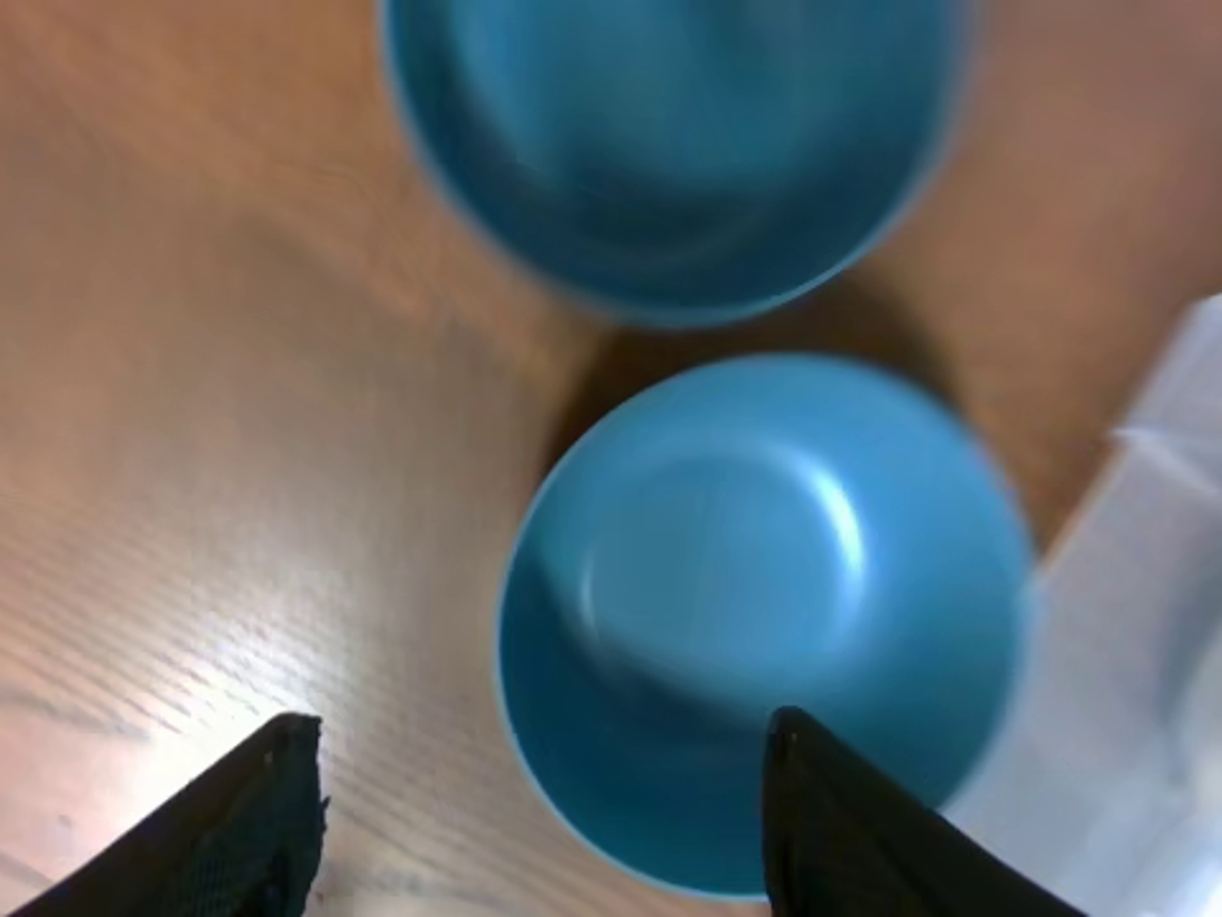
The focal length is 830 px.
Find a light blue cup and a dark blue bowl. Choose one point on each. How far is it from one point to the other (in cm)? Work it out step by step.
Light blue cup: pixel (775, 551), depth ≈ 31.0 cm
Dark blue bowl: pixel (683, 143), depth ≈ 29.4 cm
Difference in the image plane ≈ 15.2 cm
Depth difference = 31.0 - 29.4 = 1.6 cm
Total distance = √(difference in the image plane² + depth difference²) = √(15.2² + 1.6²) = 15.3 cm
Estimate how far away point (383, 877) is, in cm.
31.0
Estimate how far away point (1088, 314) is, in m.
0.318
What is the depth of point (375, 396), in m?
0.294
